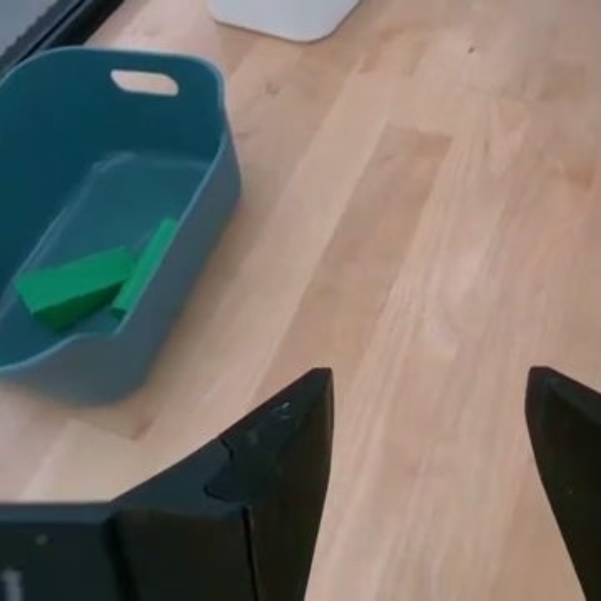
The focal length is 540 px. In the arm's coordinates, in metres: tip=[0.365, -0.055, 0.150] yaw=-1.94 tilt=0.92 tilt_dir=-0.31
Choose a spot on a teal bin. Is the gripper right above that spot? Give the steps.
Teal bin: pixel (79, 159)
Where the gripper would land: (428, 535)
Offset right in the image ≈ -0.225 m
Offset up in the image ≈ 0.236 m
Image right, in the arm's axes = (cos(yaw), sin(yaw)) = (cos(-1.94), sin(-1.94)) = (-0.361, -0.933)
Image up, in the arm's axes = (-sin(yaw), cos(yaw)) = (0.933, -0.361)
Move = offset right × image right + offset up × image up = -0.225 × (-0.361, -0.933) + 0.236 × (0.933, -0.361) = (0.301, 0.125) m
Goal = tip + move = (0.365, -0.055) + (0.301, 0.125) = (0.666, 0.070) m
Length of the move = √(0.301² + 0.125²) = 0.326 m
Lined up (within 0.02 m)? 0.326 ≥ 0.02, so no
